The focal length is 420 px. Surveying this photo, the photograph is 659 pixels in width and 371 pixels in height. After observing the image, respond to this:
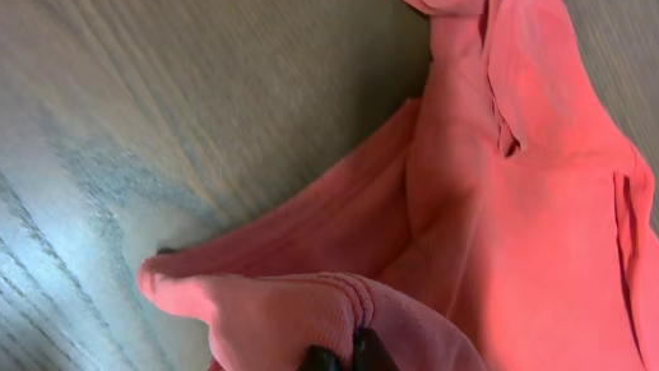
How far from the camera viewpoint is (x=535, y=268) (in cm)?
29.6

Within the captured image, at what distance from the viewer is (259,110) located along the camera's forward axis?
240mm

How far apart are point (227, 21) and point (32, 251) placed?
15.6 centimetres

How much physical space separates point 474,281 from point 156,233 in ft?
0.663

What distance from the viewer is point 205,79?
232 millimetres

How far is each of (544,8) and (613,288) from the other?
0.224m

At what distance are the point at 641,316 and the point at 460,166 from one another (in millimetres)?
234

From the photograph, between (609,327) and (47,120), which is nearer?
(47,120)

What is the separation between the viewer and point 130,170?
0.221 meters

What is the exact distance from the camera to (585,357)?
0.311 metres

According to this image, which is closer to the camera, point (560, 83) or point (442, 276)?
point (442, 276)

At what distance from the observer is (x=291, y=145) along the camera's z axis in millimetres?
245

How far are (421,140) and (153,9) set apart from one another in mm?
162

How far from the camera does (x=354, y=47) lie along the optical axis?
257 mm

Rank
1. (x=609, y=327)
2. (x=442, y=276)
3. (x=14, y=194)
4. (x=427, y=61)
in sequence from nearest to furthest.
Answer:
(x=14, y=194) < (x=442, y=276) < (x=427, y=61) < (x=609, y=327)

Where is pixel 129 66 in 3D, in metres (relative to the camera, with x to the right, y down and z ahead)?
(-0.104, -0.061, 0.221)

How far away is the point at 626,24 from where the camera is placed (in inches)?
12.66

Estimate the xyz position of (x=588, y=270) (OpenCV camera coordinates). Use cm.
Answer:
(20.3, 6.7, 31.1)

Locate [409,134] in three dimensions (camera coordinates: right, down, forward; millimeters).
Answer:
(50, -32, 258)

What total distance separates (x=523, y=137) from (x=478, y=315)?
124 mm

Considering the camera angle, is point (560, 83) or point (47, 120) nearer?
point (47, 120)

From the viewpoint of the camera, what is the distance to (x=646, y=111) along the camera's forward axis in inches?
12.94

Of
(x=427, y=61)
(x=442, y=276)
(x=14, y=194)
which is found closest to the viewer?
(x=14, y=194)
